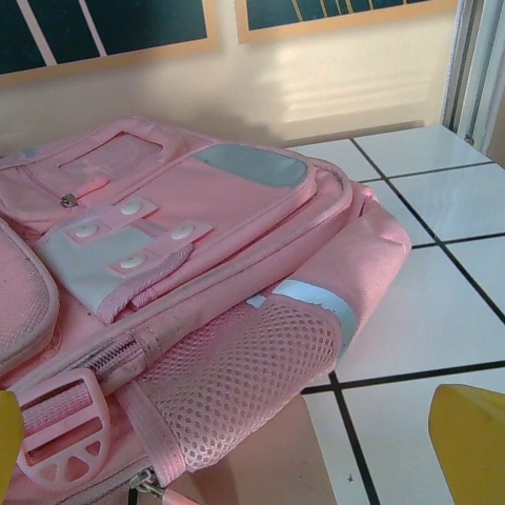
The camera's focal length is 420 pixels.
> Rotate the picture 90 degrees clockwise: which edge, bottom or top, is the pink buckle @ (58, 470) now closer to?
[A] bottom
[B] top
B
> Sweeping right in the camera image, does the gripper travel toward or away from the pink buckle @ (58, 470)?
[A] toward
[B] away from
B
> If the backpack @ (154, 279) had to be moved to sit on the centre marker, should it go left or right?
[A] left
[B] right
B
